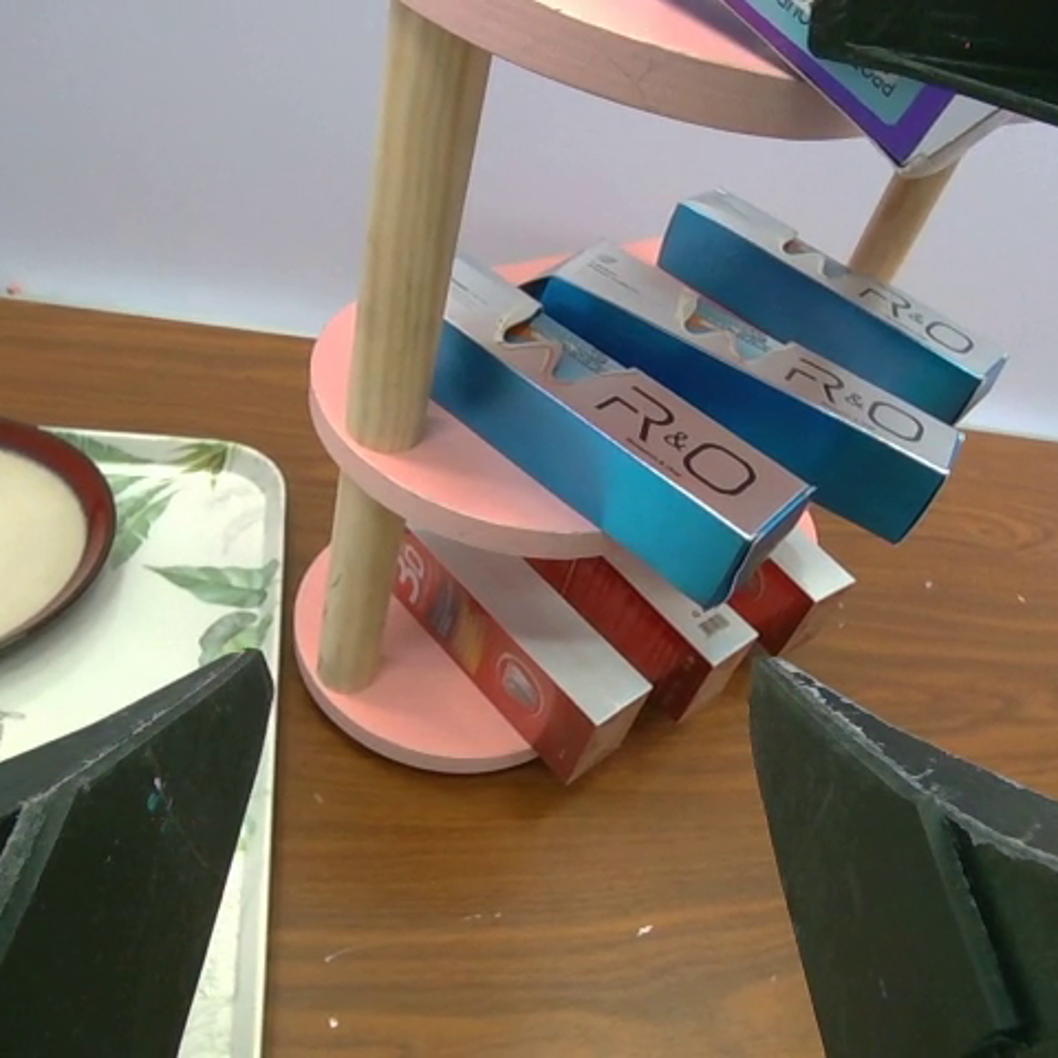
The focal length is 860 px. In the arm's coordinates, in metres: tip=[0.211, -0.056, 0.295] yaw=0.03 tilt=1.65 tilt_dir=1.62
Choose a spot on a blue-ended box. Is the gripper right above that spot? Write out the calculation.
Blue-ended box: pixel (724, 247)
Spot straight below the gripper: below the image
Error right in the image ~ 0.120 m
Error up in the image ~ 0.354 m
Image right, in the arm's axes = (cos(yaw), sin(yaw)) = (cos(0.03), sin(0.03)) = (1.000, 0.030)
Image up, in the arm's axes = (-sin(yaw), cos(yaw)) = (-0.030, 1.000)
Move = error right * image right + error up * image up = 0.120 * (1.000, 0.030) + 0.354 * (-0.030, 1.000) = (0.109, 0.358) m
New position = tip + move = (0.211, -0.056) + (0.109, 0.358) = (0.320, 0.302) m
Distance to move = sqrt(0.109**2 + 0.358**2) = 0.374 m
Lined up (within 0.02 m)? 0.374 >= 0.02, so no
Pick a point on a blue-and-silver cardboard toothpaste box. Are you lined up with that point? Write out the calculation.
Blue-and-silver cardboard toothpaste box: pixel (668, 483)
Spot straight below the gripper: below the image
Error right in the image ~ 0.062 m
Error up in the image ~ 0.133 m
Image right, in the arm's axes = (cos(yaw), sin(yaw)) = (cos(0.03), sin(0.03)) = (1.000, 0.030)
Image up, in the arm's axes = (-sin(yaw), cos(yaw)) = (-0.030, 1.000)
Move = error right * image right + error up * image up = 0.062 * (1.000, 0.030) + 0.133 * (-0.030, 1.000) = (0.058, 0.135) m
New position = tip + move = (0.211, -0.056) + (0.058, 0.135) = (0.269, 0.079) m
Distance to move = sqrt(0.058**2 + 0.135**2) = 0.147 m
Lined up (within 0.02 m)? 0.147 >= 0.02, so no
